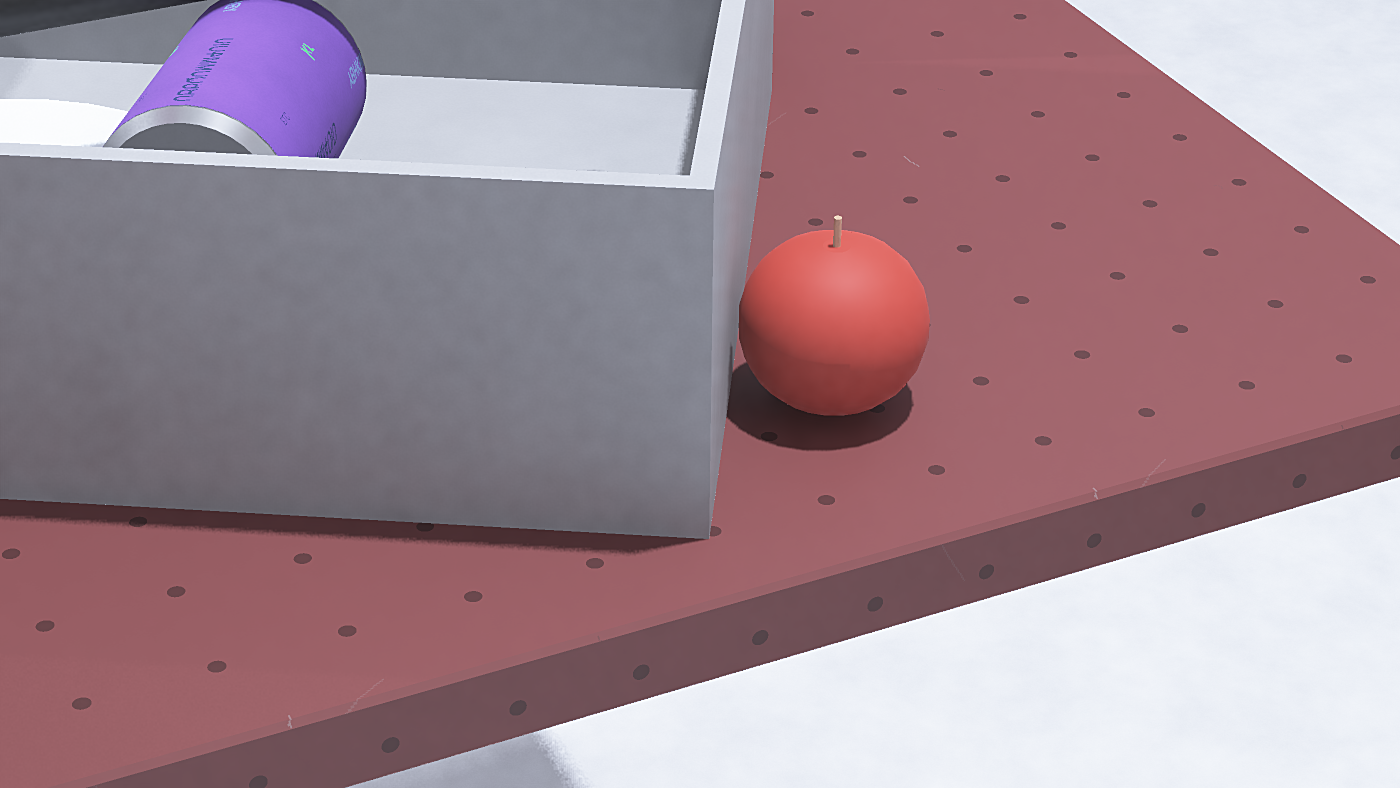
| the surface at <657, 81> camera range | 1108mm |
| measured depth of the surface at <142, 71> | 1118mm |
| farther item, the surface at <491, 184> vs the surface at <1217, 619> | the surface at <1217, 619> |
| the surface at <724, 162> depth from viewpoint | 840mm |
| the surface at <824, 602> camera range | 856mm |
